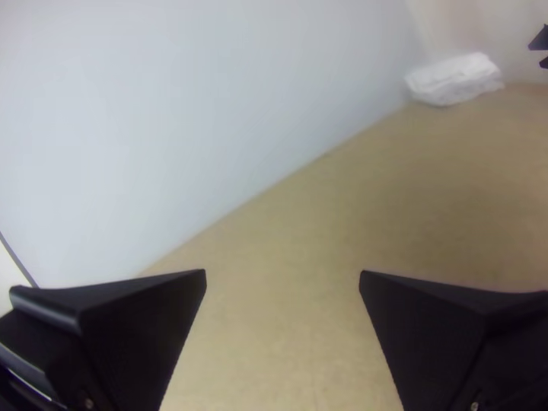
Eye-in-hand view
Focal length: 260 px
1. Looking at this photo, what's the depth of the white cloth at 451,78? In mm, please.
510 millimeters
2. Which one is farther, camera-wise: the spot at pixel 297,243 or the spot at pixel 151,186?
the spot at pixel 151,186
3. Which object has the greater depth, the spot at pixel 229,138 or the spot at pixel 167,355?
the spot at pixel 229,138
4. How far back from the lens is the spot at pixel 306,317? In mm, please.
215 millimeters
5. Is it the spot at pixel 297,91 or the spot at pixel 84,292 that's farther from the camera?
the spot at pixel 297,91
